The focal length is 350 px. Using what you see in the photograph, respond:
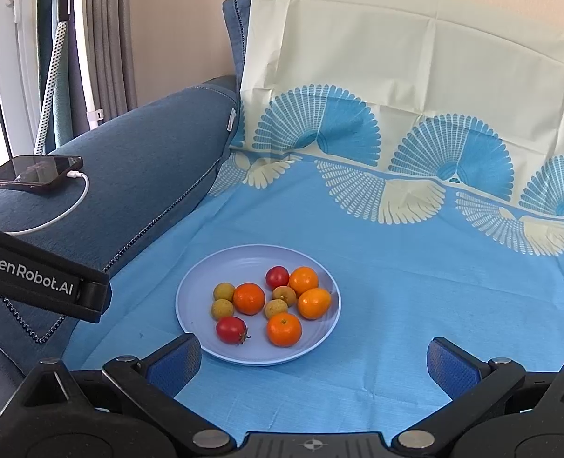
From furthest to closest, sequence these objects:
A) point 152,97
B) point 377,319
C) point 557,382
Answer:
point 152,97
point 377,319
point 557,382

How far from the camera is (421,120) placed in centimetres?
62.6

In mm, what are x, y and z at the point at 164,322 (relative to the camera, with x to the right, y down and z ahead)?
(-139, 106, 381)

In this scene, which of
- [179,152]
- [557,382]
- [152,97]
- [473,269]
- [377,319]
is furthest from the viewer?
[152,97]

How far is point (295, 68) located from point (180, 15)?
18.81 inches

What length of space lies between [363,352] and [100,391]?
12.87 inches

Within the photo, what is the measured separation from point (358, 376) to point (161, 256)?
1.009 feet

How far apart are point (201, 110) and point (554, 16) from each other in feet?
2.735

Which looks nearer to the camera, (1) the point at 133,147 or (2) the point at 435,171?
(1) the point at 133,147

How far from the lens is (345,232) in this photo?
0.543 m

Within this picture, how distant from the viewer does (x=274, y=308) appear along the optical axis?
38.0 cm

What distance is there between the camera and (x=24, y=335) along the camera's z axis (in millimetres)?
274

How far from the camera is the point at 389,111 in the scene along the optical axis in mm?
634

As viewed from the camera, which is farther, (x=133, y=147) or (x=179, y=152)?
(x=179, y=152)

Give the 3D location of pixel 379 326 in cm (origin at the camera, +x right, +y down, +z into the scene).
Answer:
(11.5, 11.5, 39.0)

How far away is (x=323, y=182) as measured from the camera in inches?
24.11

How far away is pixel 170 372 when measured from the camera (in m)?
0.103

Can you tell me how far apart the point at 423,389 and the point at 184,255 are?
0.358 metres

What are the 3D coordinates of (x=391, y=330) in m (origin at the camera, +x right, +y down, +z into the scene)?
(0.129, 0.119, 0.384)

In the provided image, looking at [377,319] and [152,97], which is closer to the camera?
[377,319]

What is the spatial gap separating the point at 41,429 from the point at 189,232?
48.0 centimetres

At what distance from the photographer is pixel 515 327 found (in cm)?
37.2

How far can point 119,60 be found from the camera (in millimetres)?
903
